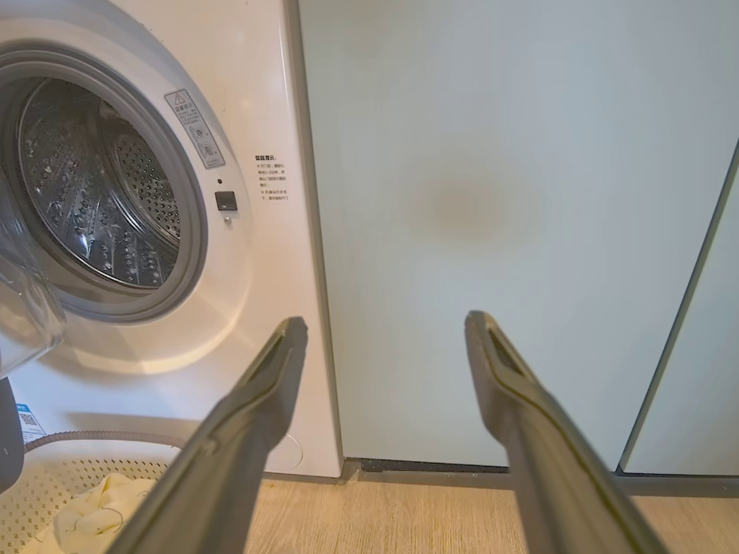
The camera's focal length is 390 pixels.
Question: Which sits closer to the camera, the open drum located at (96,205) or pixel (363,163), in this frame?
Answer: pixel (363,163)

Question: Give me the direct distance from the open drum located at (96,205) to pixel (363,163).
Answer: roughly 39.1 centimetres

Question: Say which is more distant from the camera: pixel (449,510) or pixel (104,14).
Answer: pixel (449,510)

Question: From where the camera is, is pixel (471,433) the more distant one compared to pixel (600,128)? Yes or no?
Answer: yes

Question: How far is pixel (449,510) away from pixel (471,433)?
Answer: roughly 15.7 centimetres

Question: How far into the scene is pixel (409,506), counting from the camera?
Answer: roughly 60.8 centimetres

Question: is the camera less than 20 centimetres away from pixel (178,358)
Yes or no?
Answer: no

